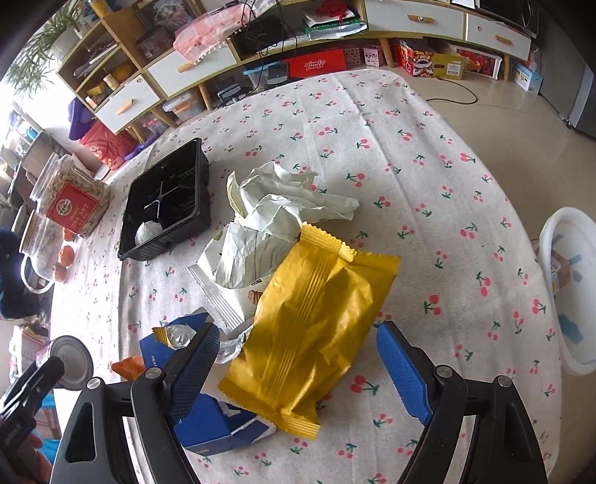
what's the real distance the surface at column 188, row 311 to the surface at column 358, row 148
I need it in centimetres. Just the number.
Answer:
20.8
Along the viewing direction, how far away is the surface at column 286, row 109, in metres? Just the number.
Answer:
0.255
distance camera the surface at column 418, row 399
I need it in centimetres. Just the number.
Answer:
5.9
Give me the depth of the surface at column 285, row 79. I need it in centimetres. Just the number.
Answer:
73.7
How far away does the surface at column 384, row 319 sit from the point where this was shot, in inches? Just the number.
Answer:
5.3
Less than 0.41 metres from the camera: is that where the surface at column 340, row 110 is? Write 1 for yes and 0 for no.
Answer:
1
